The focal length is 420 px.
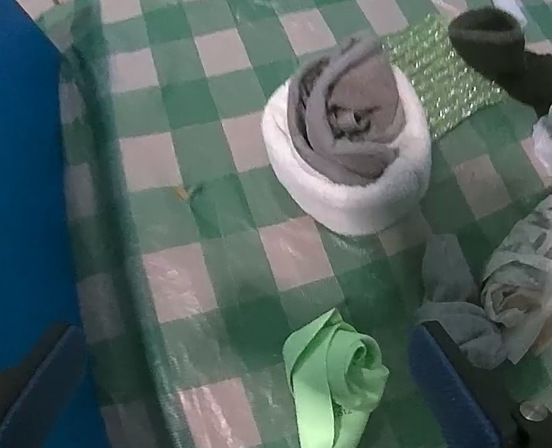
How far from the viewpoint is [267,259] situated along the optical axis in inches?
8.18

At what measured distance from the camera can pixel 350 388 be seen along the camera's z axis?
0.534ft

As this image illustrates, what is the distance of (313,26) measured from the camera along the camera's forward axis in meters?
0.255

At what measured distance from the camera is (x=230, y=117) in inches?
9.22

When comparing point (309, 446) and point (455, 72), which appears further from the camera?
point (455, 72)

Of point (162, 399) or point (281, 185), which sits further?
point (281, 185)

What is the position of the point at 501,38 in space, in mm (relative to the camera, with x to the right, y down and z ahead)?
(133, -105, 197)

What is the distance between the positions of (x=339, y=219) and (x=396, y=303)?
0.184ft

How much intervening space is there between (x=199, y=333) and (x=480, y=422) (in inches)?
5.67

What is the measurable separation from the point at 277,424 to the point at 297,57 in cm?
21.3

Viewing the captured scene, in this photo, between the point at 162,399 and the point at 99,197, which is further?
the point at 99,197

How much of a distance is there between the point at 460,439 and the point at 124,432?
167 millimetres

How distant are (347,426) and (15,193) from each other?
0.606 ft

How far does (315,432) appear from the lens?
6.30 inches

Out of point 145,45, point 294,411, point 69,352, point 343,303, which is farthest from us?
point 145,45

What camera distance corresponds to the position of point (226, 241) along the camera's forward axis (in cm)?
20.8

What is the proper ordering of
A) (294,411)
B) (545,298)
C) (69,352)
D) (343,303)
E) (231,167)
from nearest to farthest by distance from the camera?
(69,352) < (545,298) < (294,411) < (343,303) < (231,167)

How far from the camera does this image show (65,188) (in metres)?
0.221

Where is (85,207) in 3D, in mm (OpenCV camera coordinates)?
(-108, -9, 216)

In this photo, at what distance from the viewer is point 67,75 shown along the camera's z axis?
245mm

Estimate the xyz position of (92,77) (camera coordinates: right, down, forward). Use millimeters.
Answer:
(-117, -93, 235)

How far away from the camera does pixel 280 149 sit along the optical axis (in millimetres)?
189

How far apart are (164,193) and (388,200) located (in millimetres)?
113
